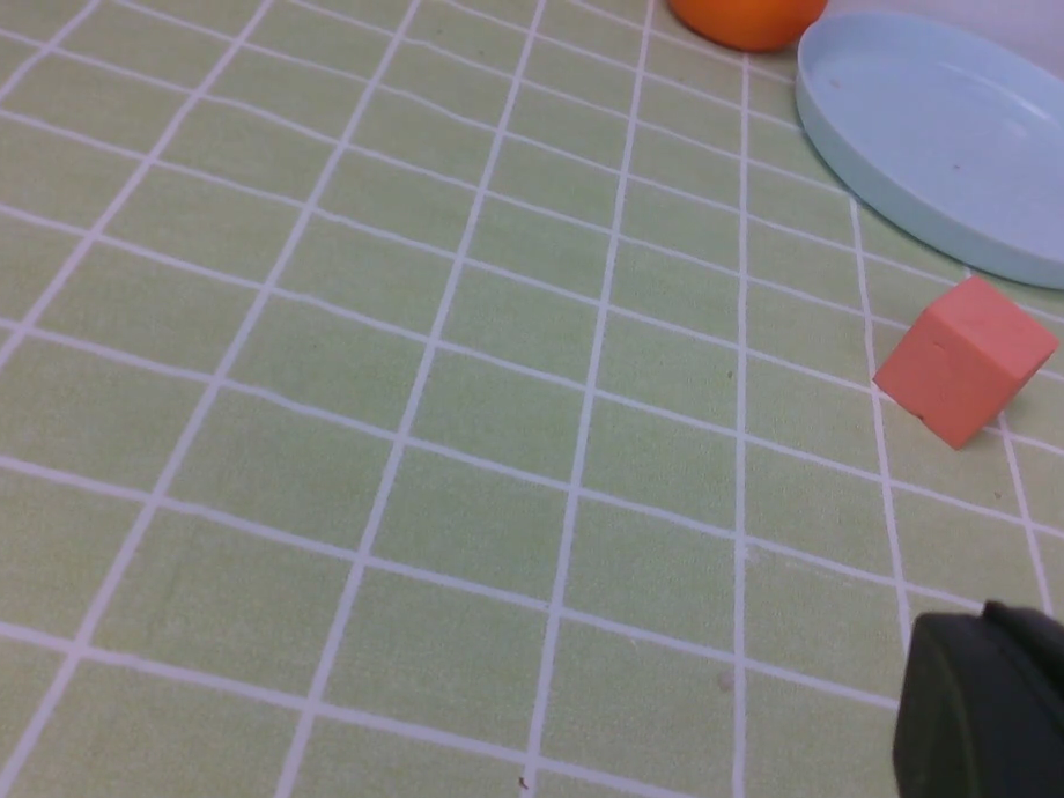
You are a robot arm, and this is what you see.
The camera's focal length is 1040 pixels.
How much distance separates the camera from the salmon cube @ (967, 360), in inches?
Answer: 12.3 inches
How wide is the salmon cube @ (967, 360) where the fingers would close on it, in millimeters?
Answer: 37 millimeters
